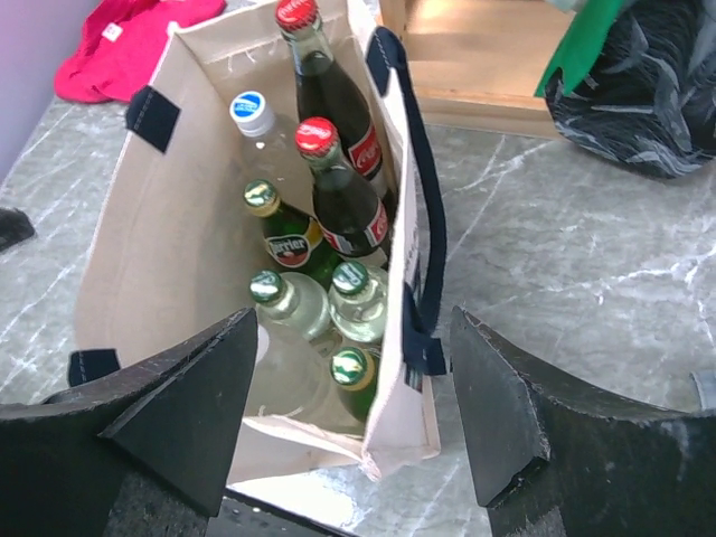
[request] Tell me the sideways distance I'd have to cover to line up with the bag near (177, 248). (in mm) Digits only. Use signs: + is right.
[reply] -145
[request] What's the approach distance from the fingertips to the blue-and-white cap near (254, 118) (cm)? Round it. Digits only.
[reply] 23
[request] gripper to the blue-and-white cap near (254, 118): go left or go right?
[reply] left
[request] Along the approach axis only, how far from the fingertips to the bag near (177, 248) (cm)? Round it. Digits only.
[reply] 15
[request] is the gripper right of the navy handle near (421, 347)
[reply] nope
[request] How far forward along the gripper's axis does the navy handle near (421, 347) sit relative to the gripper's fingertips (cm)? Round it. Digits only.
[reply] 3
